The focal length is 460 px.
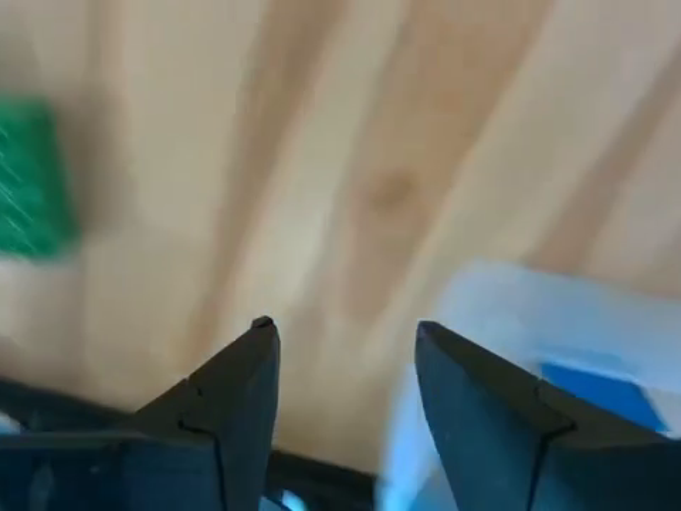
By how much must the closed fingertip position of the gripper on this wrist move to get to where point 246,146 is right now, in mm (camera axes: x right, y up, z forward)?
(-38, 61, 62)

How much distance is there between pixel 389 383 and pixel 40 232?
0.578 feet

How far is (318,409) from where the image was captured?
0.828ft

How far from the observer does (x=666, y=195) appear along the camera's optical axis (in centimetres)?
18.2

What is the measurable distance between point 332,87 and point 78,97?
0.304ft

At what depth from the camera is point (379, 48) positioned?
6.03 inches

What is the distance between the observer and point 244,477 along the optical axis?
0.232ft

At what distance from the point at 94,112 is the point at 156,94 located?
26 mm

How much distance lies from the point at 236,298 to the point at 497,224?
0.12 metres

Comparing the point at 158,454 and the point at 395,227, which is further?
the point at 395,227

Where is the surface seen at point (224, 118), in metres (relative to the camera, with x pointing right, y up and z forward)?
(-0.042, 0.050, 0.166)

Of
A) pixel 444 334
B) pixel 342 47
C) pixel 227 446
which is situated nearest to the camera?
pixel 227 446

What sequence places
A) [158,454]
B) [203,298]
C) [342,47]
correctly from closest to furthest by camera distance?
[158,454] → [342,47] → [203,298]

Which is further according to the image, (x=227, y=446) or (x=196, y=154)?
(x=196, y=154)

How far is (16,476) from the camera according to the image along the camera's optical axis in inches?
1.32

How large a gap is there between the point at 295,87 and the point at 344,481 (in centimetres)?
22.9

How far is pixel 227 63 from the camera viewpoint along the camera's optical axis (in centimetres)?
15.5

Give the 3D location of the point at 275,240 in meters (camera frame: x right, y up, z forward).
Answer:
(-0.028, 0.006, 0.194)

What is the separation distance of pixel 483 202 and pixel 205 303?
0.13 m

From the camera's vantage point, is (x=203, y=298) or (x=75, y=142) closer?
(x=75, y=142)

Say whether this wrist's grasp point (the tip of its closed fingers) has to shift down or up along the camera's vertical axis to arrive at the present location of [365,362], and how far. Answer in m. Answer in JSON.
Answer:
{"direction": "down", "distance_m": 0.034}

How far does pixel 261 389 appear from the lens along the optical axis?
0.08m

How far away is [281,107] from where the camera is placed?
0.536 ft

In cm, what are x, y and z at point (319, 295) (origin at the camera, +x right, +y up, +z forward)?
(-1.0, -1.8, 20.9)

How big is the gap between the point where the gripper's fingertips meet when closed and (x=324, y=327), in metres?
0.11

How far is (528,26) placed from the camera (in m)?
0.15

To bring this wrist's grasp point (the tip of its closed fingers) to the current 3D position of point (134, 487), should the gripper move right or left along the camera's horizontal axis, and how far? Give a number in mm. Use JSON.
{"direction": "left", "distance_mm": 19}
